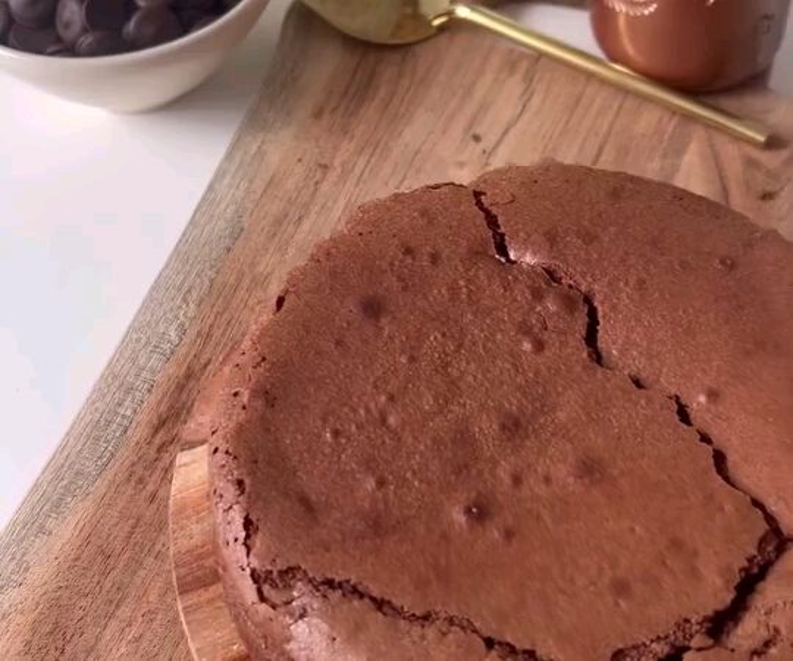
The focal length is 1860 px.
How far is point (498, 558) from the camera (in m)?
0.427
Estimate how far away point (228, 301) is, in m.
0.547
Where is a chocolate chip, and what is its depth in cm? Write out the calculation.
Position in the image: (151, 27)
Endpoints: (124, 33), (179, 22)
Apparent size = sqrt((179 - 124)^2 + (33 - 22)^2) = 56 px
Actual size: about 1.7 cm
Depth = focal length * actual size / apparent size = 1860 * 1.7 / 56 = 56.5 cm
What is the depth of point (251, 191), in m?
0.571
